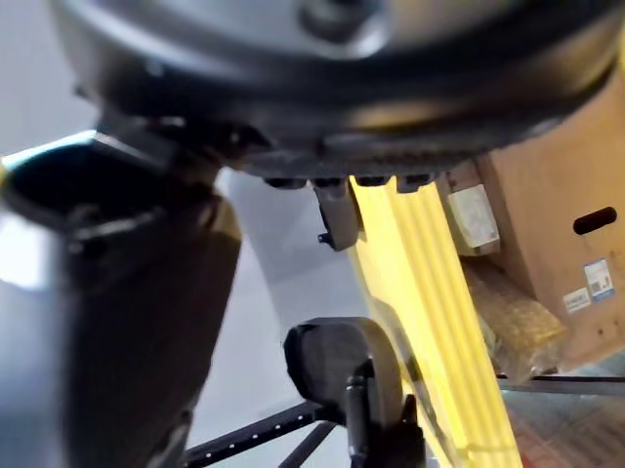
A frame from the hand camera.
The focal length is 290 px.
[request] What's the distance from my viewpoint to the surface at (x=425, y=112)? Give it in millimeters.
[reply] Estimated at 55 millimeters.
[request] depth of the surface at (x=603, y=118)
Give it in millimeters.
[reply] Looks like 425 millimeters.
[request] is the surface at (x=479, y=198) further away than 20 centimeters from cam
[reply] yes
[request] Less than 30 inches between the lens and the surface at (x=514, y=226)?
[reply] yes
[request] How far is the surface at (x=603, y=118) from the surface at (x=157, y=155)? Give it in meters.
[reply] 0.602 meters or so.
